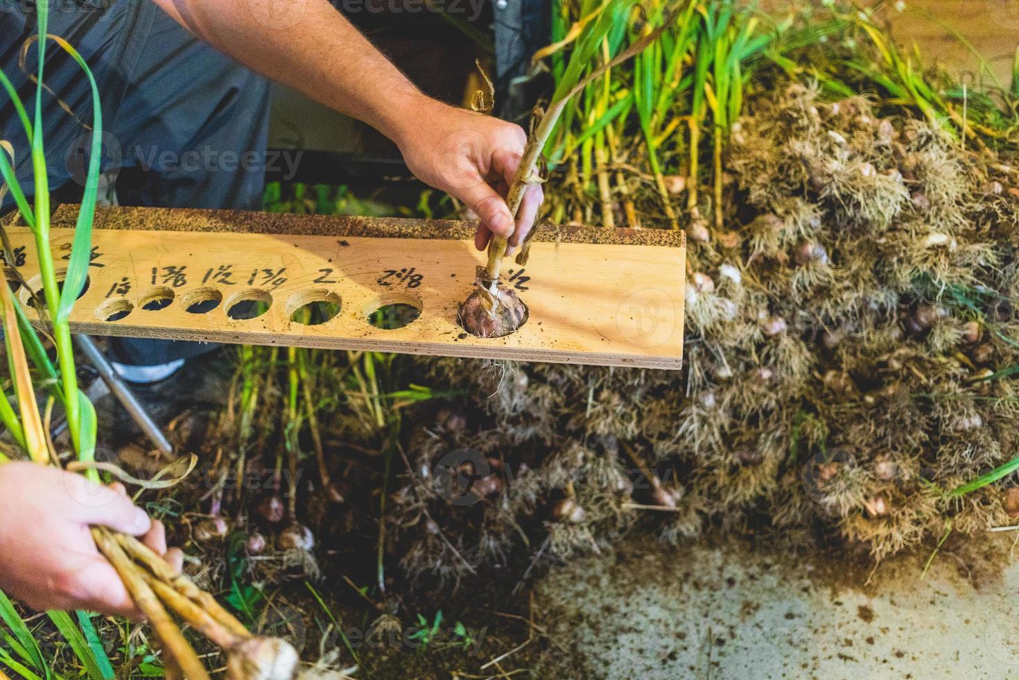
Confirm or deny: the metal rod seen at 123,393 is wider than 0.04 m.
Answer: no
